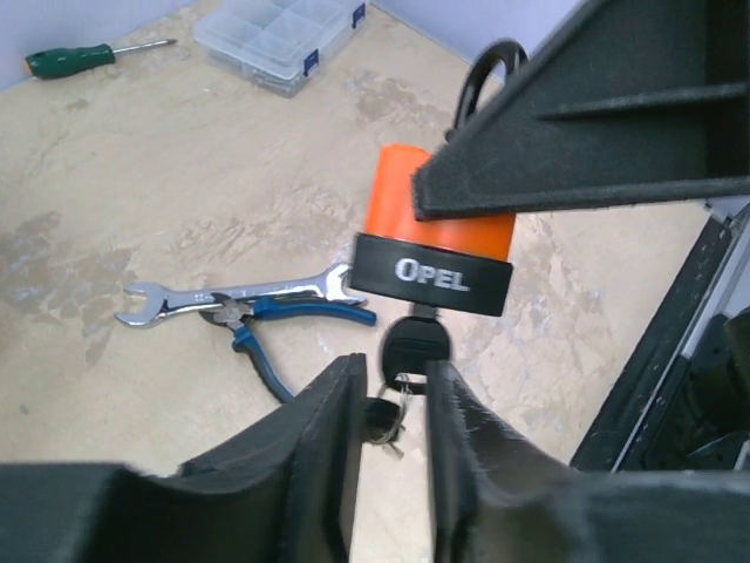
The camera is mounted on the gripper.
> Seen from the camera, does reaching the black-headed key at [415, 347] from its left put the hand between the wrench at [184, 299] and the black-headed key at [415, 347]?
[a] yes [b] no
[a] yes
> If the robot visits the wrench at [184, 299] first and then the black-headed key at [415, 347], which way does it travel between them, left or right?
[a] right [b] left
[a] right
